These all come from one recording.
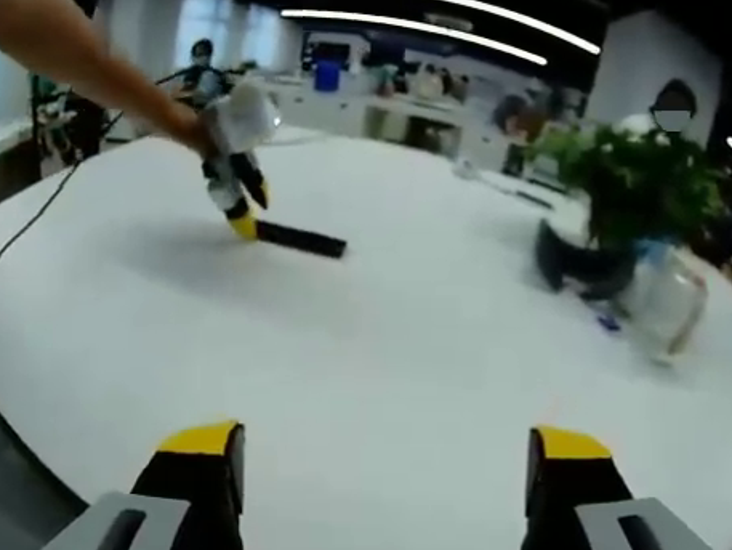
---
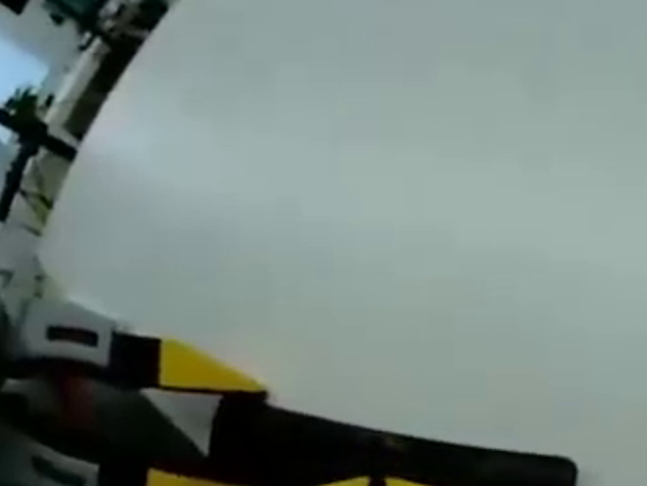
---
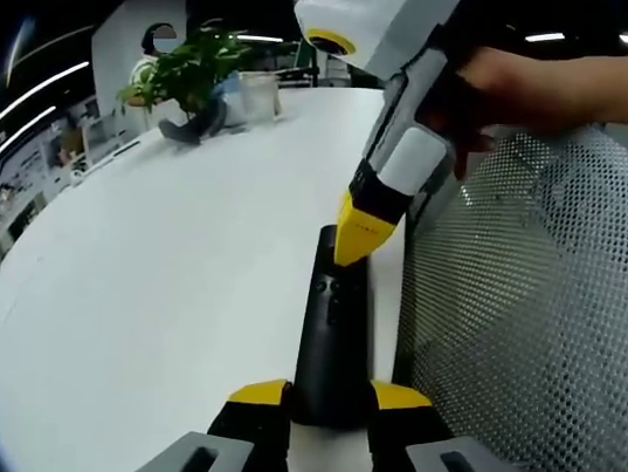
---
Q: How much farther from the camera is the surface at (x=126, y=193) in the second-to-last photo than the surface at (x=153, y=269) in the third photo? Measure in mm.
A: 202
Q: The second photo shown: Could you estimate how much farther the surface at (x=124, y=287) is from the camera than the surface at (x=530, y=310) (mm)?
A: 195
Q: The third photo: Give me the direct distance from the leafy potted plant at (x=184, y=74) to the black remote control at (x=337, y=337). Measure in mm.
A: 658
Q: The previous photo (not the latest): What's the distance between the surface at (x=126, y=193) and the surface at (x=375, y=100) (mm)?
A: 302
